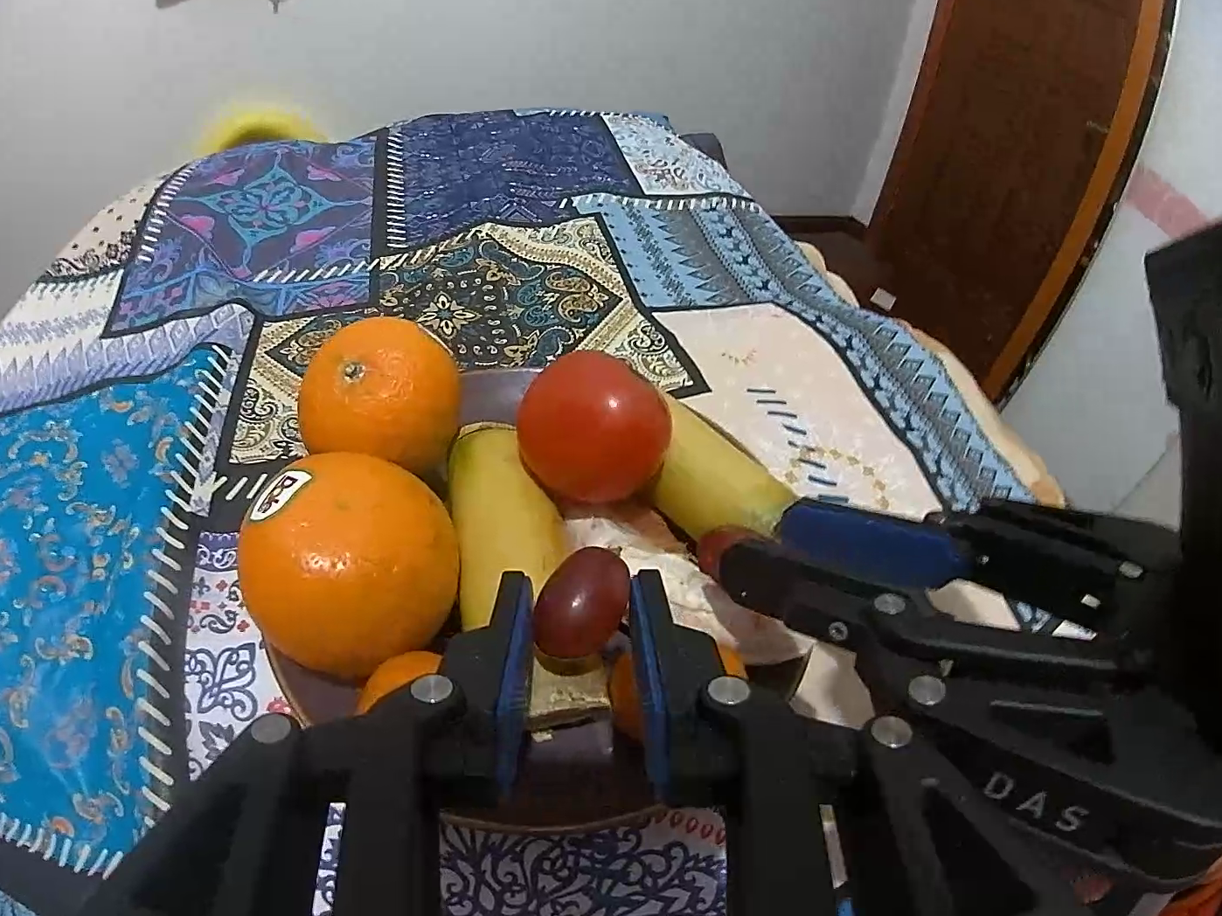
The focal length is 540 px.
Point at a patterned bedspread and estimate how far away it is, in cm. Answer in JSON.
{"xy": [165, 291], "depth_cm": 25.6}
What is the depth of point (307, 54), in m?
0.77
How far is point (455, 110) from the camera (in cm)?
102.5
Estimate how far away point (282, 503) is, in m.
0.12
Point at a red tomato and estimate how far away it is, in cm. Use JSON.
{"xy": [593, 426], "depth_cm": 15.8}
